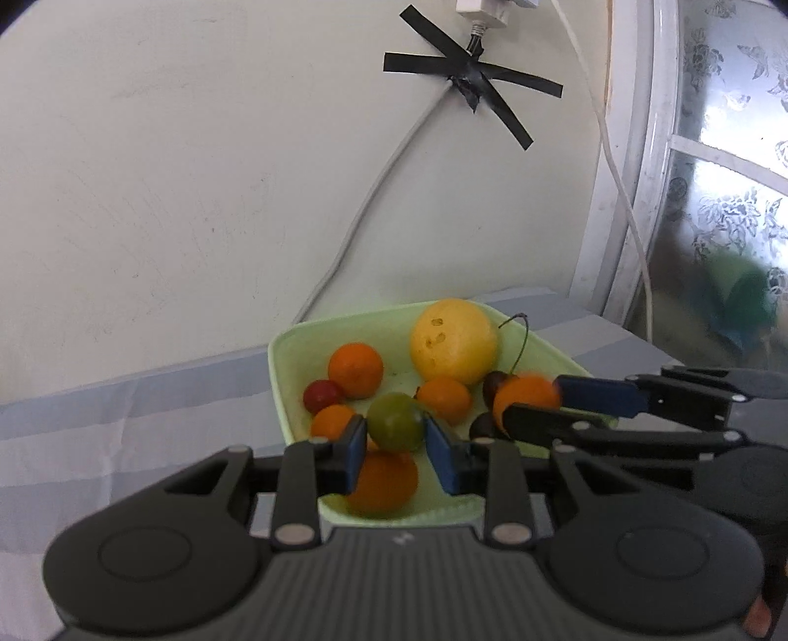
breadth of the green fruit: 0.02 m
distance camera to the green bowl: 0.20 m
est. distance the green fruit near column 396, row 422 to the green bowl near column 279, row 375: 0.09 m
